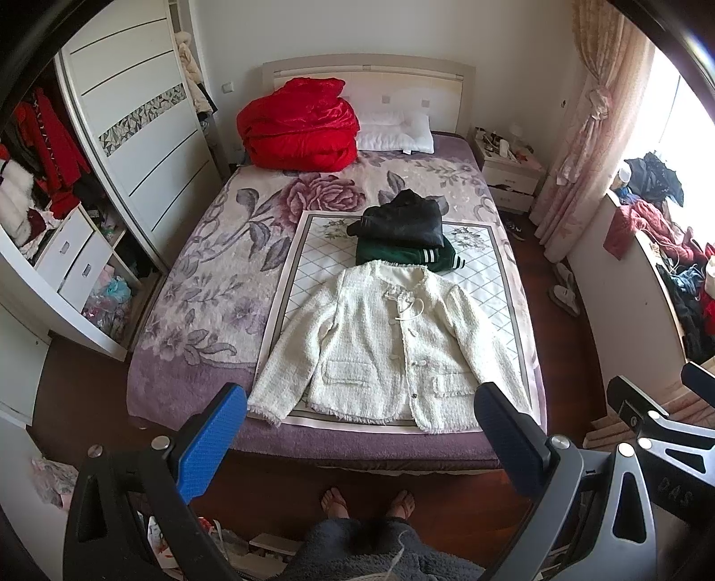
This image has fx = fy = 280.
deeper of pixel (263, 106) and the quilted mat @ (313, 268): pixel (263, 106)
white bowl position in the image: Not in view
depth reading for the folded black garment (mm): 957
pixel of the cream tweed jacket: (384, 344)
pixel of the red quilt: (297, 125)
